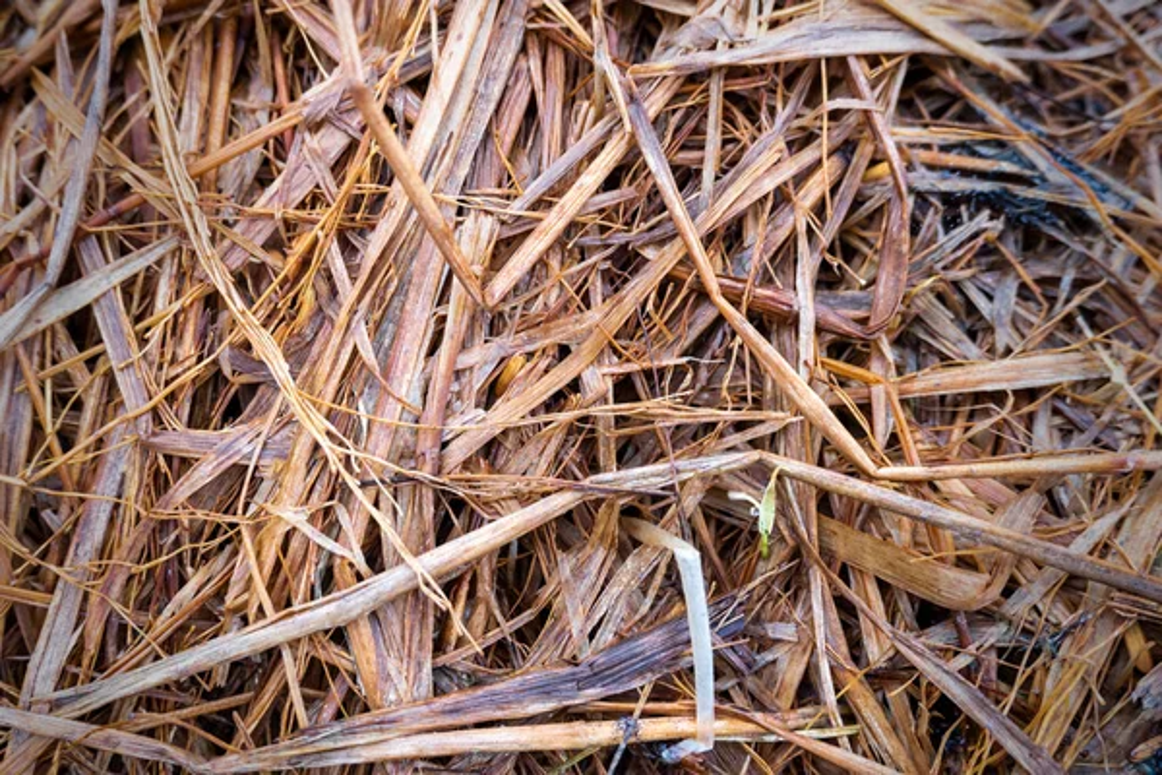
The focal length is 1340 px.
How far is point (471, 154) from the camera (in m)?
0.427
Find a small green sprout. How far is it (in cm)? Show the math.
Location: (762, 510)
Endpoints: (764, 558), (771, 471)
Apparent size = sqrt((771 - 764)**2 + (558 - 471)**2) = 87 px
Real size ~ 2.6 cm
Distance = focal length * real size / apparent size = 1340 * 2.6 / 87 = 40.0 cm
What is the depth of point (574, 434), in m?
0.421
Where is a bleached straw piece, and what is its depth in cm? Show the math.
Location: (696, 632)
Endpoints: (669, 533), (709, 748)
Apparent size = sqrt((709 - 669)**2 + (748 - 533)**2) = 219 px
Real size ~ 6.3 cm
Distance = focal length * real size / apparent size = 1340 * 6.3 / 219 = 38.5 cm
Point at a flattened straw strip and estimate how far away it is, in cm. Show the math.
Location: (370, 588)
Endpoints: (62, 710), (748, 454)
Apparent size = sqrt((748 - 62)**2 + (710 - 454)**2) = 732 px
Real size ~ 21.8 cm
Distance = focal length * real size / apparent size = 1340 * 21.8 / 732 = 39.9 cm
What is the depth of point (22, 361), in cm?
44.0
